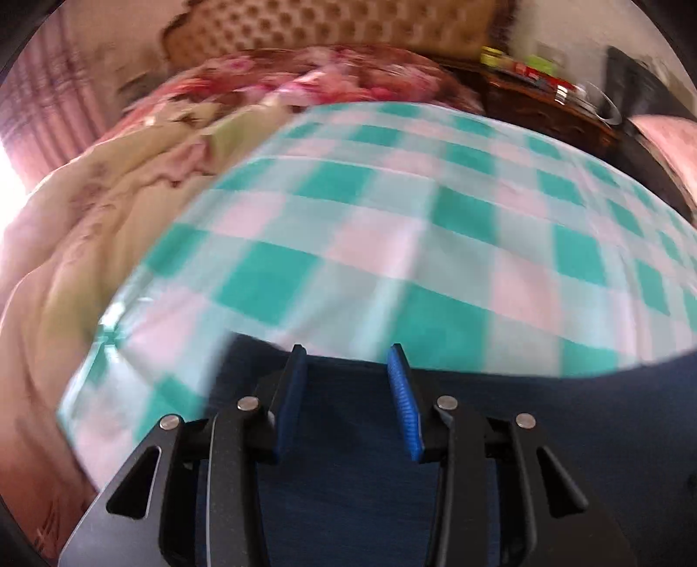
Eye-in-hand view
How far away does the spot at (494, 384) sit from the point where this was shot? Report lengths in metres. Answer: ~0.11 metres
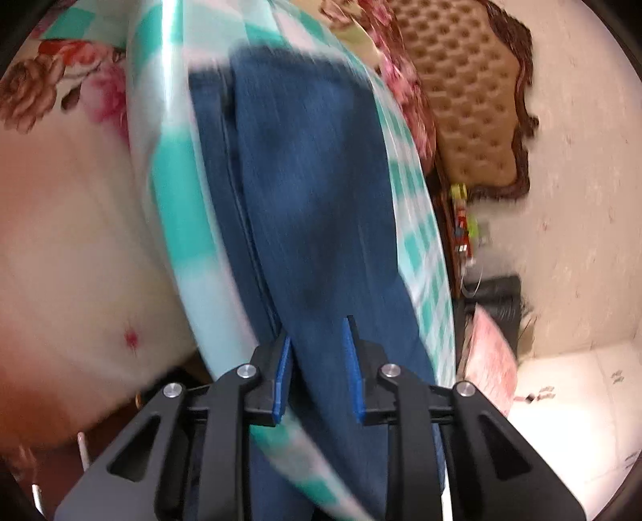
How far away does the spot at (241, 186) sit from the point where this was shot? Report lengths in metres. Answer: ~0.11 metres
